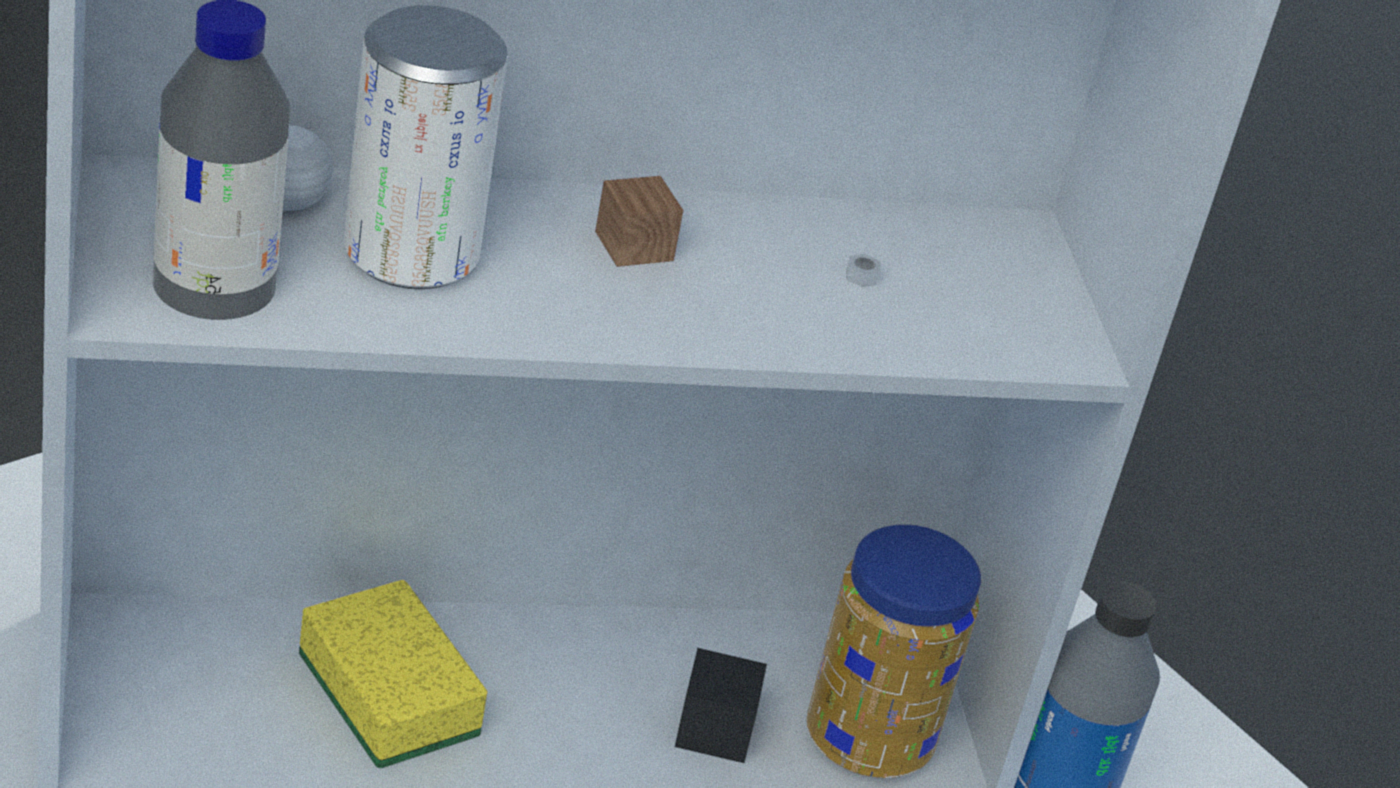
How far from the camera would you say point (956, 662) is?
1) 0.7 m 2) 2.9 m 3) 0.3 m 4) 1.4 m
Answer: 4) 1.4 m
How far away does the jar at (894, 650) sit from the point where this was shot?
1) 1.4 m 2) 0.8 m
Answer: 1) 1.4 m
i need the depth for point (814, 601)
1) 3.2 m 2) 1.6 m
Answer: 2) 1.6 m
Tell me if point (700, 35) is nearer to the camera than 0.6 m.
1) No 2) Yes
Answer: 1) No
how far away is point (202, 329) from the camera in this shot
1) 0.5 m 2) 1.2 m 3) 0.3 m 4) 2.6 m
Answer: 2) 1.2 m
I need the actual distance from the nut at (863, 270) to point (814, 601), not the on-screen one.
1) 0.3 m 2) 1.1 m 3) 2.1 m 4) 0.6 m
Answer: 1) 0.3 m
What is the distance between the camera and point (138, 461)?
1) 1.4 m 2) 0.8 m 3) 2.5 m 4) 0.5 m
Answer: 1) 1.4 m
